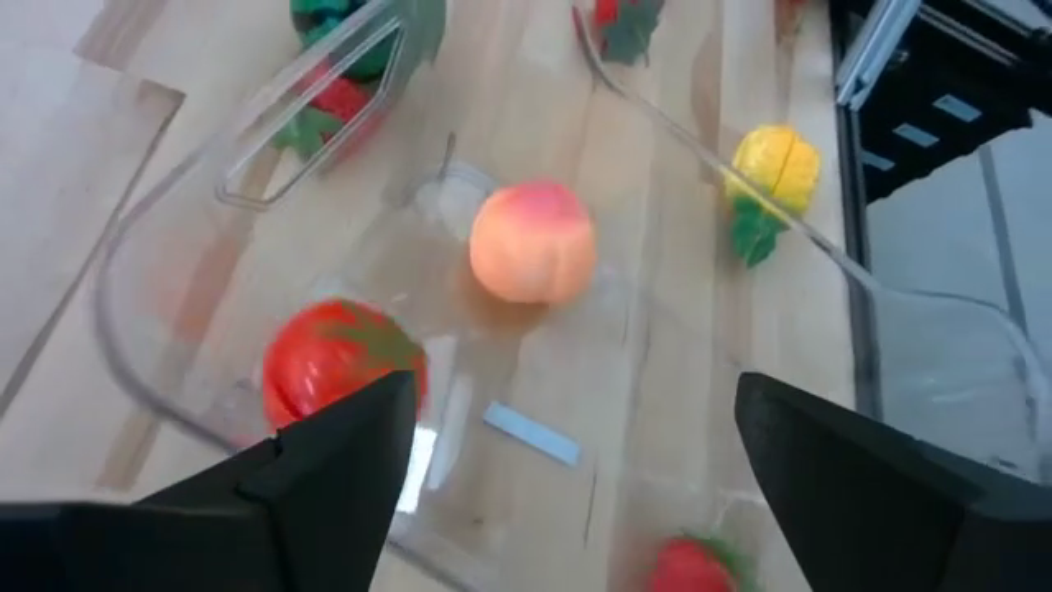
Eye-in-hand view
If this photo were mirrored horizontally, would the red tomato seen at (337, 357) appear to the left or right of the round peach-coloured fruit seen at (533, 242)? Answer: right
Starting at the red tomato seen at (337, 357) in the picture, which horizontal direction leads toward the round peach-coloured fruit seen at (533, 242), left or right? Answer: right
